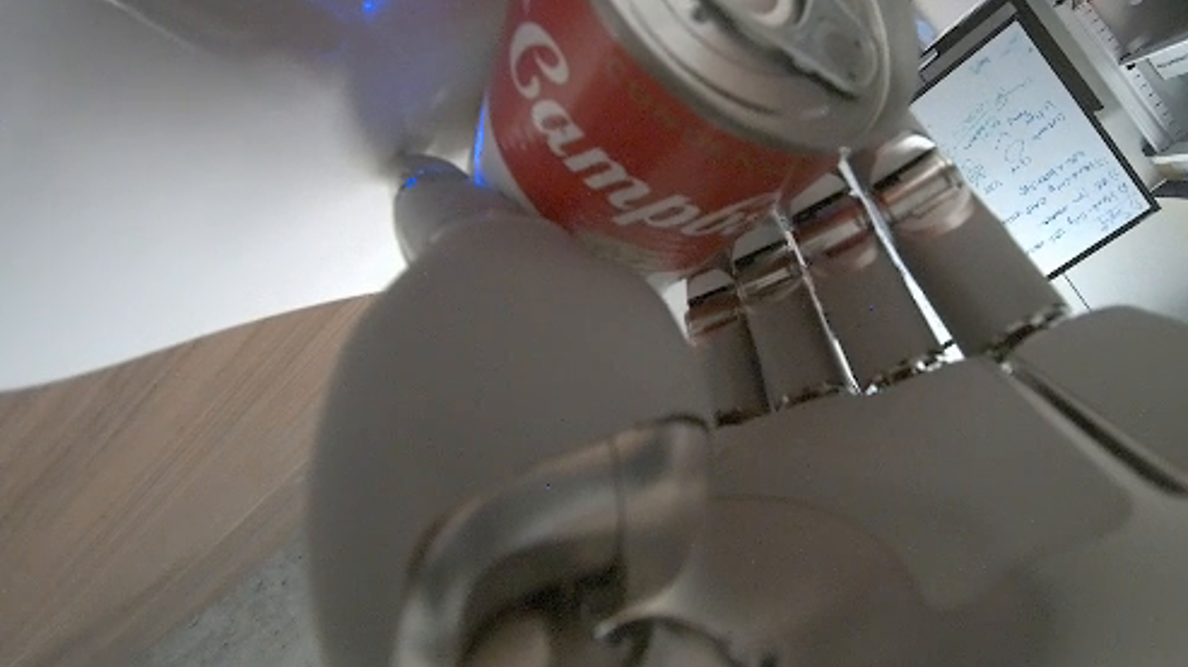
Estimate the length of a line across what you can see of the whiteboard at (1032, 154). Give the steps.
Actual span ≈ 78.2 cm
Edges: (962, 61), (1099, 244)
Span in the image = √((1099 − 962)² + (244 − 61)²) = 229 px
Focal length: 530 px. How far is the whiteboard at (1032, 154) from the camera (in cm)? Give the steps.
Distance from the camera = focal length × actual span / span in the image = 530 × 78.2 / 229 = 181.0 cm
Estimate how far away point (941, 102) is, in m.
1.973
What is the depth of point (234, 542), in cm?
52.1
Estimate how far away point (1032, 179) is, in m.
1.939
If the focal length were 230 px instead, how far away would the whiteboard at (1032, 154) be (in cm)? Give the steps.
Distance from the camera = focal length × actual span / span in the image = 230 × 78.2 / 229 = 78.5 cm
